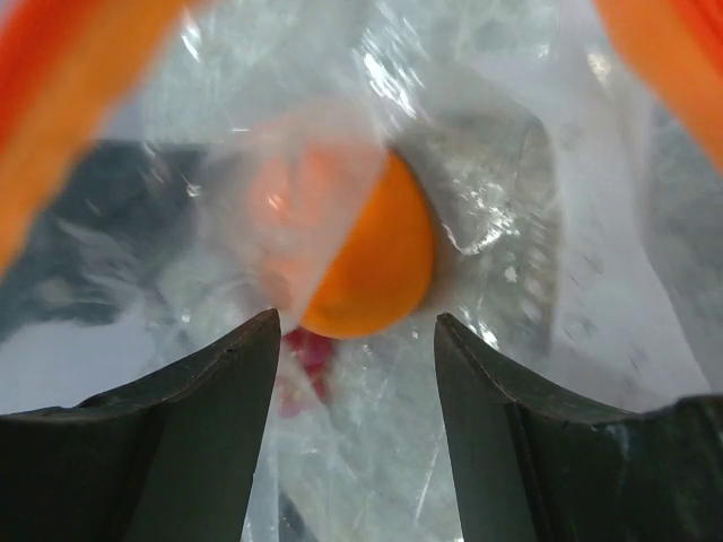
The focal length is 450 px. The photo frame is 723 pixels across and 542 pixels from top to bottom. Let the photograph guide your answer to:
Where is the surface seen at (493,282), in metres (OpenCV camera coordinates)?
(0.044, 0.005, 0.158)

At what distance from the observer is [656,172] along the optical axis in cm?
11.1

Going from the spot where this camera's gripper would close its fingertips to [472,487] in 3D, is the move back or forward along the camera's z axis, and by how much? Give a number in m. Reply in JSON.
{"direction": "back", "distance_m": 0.057}

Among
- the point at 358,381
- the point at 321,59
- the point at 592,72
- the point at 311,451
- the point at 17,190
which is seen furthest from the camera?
the point at 311,451

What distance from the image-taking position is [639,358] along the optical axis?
0.122 m

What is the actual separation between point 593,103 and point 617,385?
81 millimetres

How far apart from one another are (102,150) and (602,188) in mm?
179

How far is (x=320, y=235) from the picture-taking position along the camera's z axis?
0.544 feet

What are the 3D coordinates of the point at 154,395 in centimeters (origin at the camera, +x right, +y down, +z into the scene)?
(-3.9, 2.3, 8.0)

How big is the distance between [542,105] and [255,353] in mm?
111

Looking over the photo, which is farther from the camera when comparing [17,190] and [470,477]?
[17,190]

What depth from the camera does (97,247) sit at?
0.552 ft

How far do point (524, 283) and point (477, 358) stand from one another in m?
0.056

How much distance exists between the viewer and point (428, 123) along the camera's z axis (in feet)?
0.555

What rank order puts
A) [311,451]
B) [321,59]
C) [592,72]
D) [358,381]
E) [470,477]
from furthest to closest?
[311,451] > [358,381] > [321,59] > [592,72] > [470,477]

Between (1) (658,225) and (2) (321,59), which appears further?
(2) (321,59)

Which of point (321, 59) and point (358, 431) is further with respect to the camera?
point (358, 431)

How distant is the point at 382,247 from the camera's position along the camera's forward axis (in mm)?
163

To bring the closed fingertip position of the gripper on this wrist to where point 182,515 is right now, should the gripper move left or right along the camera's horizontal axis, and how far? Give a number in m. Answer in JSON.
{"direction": "left", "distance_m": 0.028}

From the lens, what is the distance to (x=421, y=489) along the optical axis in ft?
0.688

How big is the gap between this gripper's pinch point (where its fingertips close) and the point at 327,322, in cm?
2.8

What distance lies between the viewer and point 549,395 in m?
0.079

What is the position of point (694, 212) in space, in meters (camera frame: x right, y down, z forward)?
(0.079, -0.014, 0.106)

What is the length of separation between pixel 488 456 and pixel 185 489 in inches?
2.14

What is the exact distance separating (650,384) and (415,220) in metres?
0.092

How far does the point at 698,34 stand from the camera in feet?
0.325

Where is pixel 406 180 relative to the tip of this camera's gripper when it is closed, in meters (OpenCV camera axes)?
(0.019, -0.053, 0.023)
